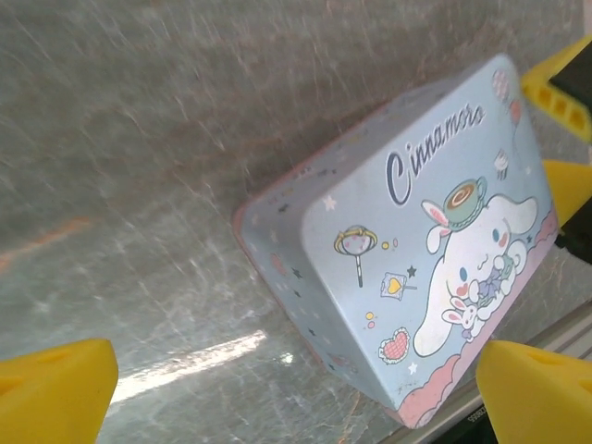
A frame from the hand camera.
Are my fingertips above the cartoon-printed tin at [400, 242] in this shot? no
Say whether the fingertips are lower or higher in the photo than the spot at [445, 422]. higher
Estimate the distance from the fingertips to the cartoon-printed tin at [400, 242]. 8.6 cm
